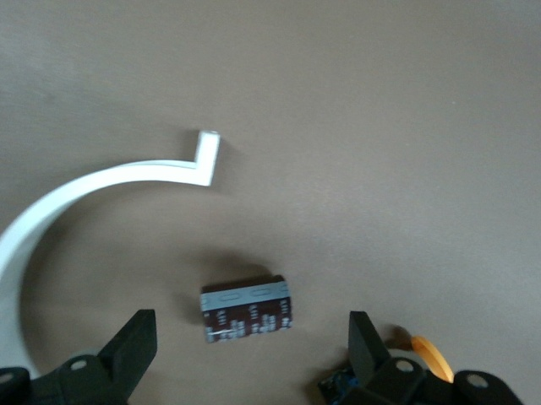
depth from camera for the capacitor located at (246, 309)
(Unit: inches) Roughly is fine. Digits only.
7

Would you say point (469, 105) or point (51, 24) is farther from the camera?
point (469, 105)

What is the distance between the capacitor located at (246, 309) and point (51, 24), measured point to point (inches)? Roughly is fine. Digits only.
7

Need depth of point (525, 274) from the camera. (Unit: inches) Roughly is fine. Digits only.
10

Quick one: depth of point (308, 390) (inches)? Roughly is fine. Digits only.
8

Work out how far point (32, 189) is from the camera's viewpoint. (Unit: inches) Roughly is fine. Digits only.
6

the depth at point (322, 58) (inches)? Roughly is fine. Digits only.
7

